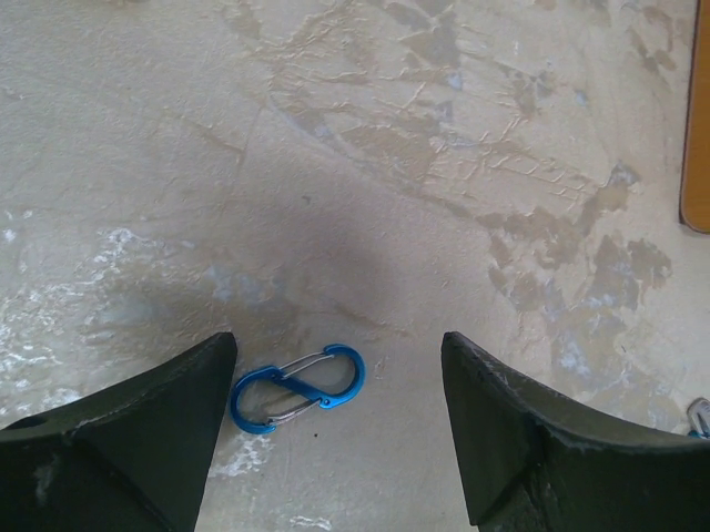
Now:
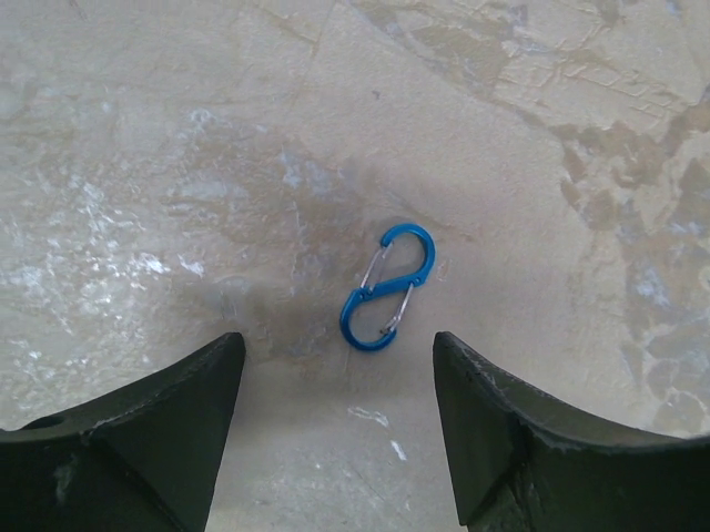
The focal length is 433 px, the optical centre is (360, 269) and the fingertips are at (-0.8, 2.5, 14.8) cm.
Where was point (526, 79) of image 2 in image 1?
[453, 173]
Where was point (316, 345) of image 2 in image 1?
[255, 458]
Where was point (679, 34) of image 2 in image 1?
[588, 123]
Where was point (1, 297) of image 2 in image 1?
out of view
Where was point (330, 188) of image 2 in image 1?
[262, 299]
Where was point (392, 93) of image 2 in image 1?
[322, 197]
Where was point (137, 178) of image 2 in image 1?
[49, 309]
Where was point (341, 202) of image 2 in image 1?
[274, 312]
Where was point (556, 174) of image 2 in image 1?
[484, 262]
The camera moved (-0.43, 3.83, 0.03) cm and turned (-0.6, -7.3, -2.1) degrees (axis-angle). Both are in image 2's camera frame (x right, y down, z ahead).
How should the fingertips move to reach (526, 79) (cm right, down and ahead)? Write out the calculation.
Match in image 1: (453, 173)
Lens distortion: small
Corrected for the turn = (453, 173) rotated by (0.6, 7.3, 2.1) degrees = (517, 169)
Disparity in y = 169 - 79 = 90 px
Pixels from centre = 169 - 269 = -100 px
Depth = (focal length · move down - pixels from centre · move ahead) / disparity = (433 · 3.83 - (-100) · 0.03) / 90 = (1658.39 - (-3)) / 90 = 1661.39 / 90 = 18.5 cm
Right of the camera = (x - centre x) · depth / focal length = (526 - 360) · 18.5 / 433 = 7.1 cm
Down from the camera = (y - centre y) · depth / focal length = (79 - 269) · 18.5 / 433 = -8.1 cm
Offset = (right, down, depth) - fingertips = (7.1, -8.1, 18.5) - (-0.8, 2.5, 14.8) = (7.9, -10.6, 3.7) cm
Is that point where the fingertips would close? no
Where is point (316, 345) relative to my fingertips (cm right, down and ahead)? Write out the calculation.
Match in image 1: (255, 458)
Lens distortion: small
Corrected for the turn = (255, 458) rotated by (0.6, 7.3, 2.1) degrees = (306, 445)
Disparity in y = 445 - 345 = 100 px
Pixels from centre = 445 - 269 = 176 px
Depth = (focal length · move down - pixels from centre · move ahead) / disparity = (433 · 3.83 - 176 · 0.03) / 100 = (1658.39 - 5.28) / 100 = 1653.11 / 100 = 16.5 cm
Right of the camera = (x - centre x) · depth / focal length = (316 - 360) · 16.5 / 433 = -1.7 cm
Down from the camera = (y - centre y) · depth / focal length = (345 - 269) · 16.5 / 433 = 2.9 cm
Offset = (right, down, depth) - fingertips = (-1.7, 2.9, 16.5) - (-0.8, 2.5, 14.8) = (-0.9, 0.4, 1.7) cm
Is that point where the fingertips would close? maybe
